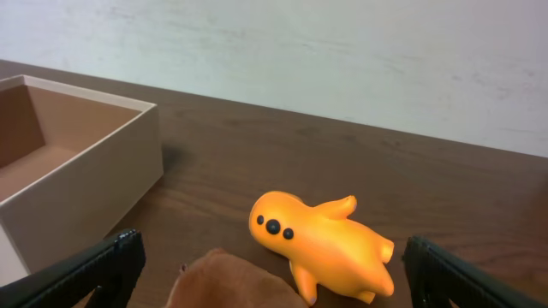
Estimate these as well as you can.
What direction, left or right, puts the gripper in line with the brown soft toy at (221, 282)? I'd say left.
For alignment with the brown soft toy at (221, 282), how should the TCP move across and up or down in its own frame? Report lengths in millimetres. You'd move 35 mm left and 91 mm down.
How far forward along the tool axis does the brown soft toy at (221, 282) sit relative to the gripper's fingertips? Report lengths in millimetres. Close to 66 mm.
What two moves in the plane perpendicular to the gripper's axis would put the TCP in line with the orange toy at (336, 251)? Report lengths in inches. It's 2.1 in right and 4.1 in down in the gripper's frame.
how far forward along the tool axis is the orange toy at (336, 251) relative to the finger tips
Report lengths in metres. Still 0.108 m.
